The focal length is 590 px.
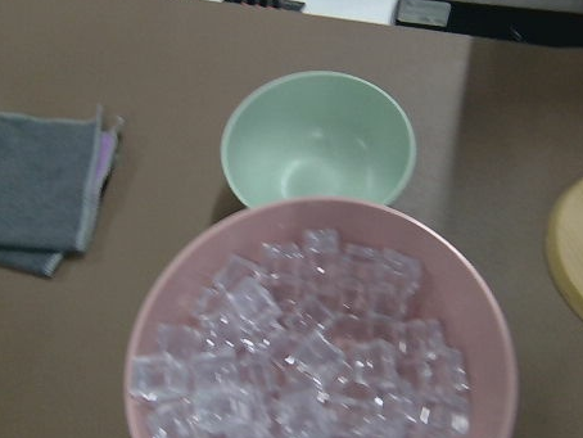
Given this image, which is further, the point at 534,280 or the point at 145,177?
the point at 145,177

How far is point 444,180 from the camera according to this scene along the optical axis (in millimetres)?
466

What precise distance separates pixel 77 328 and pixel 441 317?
252mm

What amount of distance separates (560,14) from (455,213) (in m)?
0.262

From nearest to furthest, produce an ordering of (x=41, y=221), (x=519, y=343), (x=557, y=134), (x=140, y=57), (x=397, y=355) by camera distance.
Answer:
1. (x=397, y=355)
2. (x=519, y=343)
3. (x=41, y=221)
4. (x=557, y=134)
5. (x=140, y=57)

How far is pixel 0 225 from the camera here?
45.0 centimetres

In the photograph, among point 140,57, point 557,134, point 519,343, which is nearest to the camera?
point 519,343

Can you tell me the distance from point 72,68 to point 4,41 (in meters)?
0.080

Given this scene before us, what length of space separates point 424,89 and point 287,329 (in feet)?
0.851

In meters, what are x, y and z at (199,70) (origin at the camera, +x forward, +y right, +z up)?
(0.532, -0.081, 0.132)

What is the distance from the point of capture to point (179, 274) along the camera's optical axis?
0.330m

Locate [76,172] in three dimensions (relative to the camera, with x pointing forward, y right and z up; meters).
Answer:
(0.471, -0.171, 0.037)

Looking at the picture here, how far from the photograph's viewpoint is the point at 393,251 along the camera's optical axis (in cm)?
36.0

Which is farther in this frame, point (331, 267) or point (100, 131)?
point (100, 131)

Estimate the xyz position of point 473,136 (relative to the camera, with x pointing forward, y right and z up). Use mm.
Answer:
(484, 146, 66)

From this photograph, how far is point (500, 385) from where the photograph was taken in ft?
0.999

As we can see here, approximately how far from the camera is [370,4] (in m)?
0.689

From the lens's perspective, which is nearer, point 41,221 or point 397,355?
point 397,355

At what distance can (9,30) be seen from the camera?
22.31 inches

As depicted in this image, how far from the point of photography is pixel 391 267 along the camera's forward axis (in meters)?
0.361

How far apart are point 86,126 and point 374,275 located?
0.280 metres

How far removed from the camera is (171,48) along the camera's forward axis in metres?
0.546

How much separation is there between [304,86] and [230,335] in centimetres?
20.1
